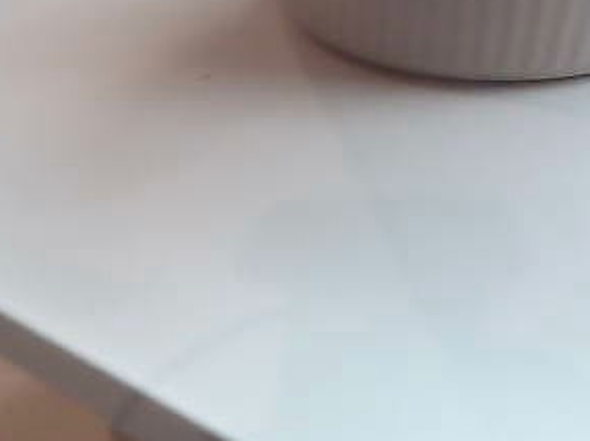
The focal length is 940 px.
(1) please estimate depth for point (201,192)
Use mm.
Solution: roughly 320 mm
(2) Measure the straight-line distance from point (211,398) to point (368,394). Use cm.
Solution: roughly 4 cm
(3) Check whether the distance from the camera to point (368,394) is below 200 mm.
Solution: nope
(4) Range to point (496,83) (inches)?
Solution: roughly 15 in
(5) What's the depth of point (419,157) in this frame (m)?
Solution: roughly 0.33 m
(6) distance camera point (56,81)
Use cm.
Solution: roughly 38 cm
